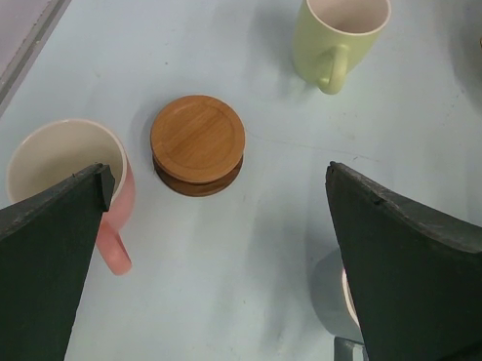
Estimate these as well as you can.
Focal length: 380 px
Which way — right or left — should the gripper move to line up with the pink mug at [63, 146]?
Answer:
Left
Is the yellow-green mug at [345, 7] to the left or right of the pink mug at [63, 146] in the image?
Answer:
Right
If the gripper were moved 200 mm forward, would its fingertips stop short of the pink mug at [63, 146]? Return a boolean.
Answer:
False
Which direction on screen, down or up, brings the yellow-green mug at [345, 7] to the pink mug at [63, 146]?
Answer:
Down
